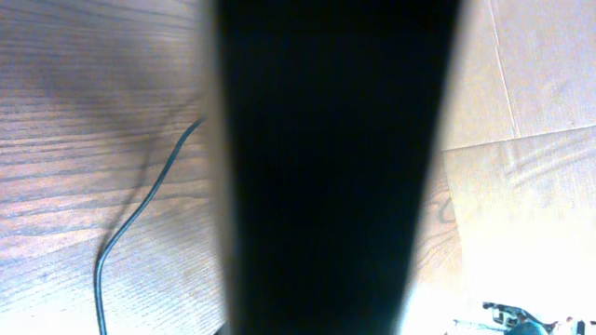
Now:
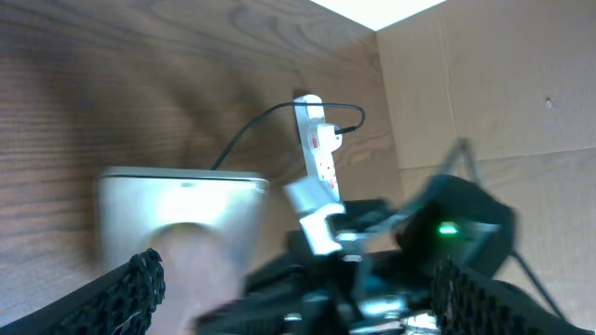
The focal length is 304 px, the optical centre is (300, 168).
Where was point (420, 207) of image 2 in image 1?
moved
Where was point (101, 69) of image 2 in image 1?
[68, 47]
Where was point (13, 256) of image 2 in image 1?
out of view
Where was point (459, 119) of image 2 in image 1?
[513, 87]
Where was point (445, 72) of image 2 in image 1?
[493, 31]
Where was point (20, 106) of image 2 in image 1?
out of view
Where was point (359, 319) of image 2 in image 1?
out of view
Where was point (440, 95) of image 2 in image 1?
[488, 60]
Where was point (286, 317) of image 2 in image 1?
out of view
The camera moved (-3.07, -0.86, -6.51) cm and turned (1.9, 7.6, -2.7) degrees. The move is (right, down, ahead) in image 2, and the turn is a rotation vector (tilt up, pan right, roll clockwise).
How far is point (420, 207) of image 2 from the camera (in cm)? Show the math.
In image 1: it moved, so can't triangulate
Depth by eye: about 22.2 cm
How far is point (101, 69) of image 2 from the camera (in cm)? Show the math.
In image 1: (68, 47)
Lens distortion: small
Without the rotation = (68, 47) rotated by (-1.9, -7.6, 2.7) degrees = (7, 32)
Parallax in x = 7 - 101 = -94 px
Pixels from centre = 7 - 300 = -293 px
Depth = (focal length * move right - pixels from centre * move ahead) / parallax = (304 * (-3.07) - (-293) * (-6.51)) / (-94) = (-933.28 - 1907.43) / (-94) = -2840.71 / (-94) = 30.2 cm
